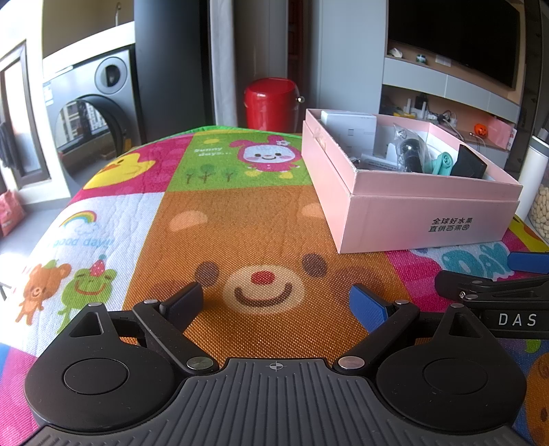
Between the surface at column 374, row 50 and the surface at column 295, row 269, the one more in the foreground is the surface at column 295, row 269.
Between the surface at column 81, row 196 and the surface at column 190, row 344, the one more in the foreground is the surface at column 190, row 344.
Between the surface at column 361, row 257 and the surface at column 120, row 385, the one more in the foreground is the surface at column 120, row 385.
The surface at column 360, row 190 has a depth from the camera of 157 millimeters.
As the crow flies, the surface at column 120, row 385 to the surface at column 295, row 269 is 143 millimeters.
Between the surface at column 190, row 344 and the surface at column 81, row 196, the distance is 310 millimeters.
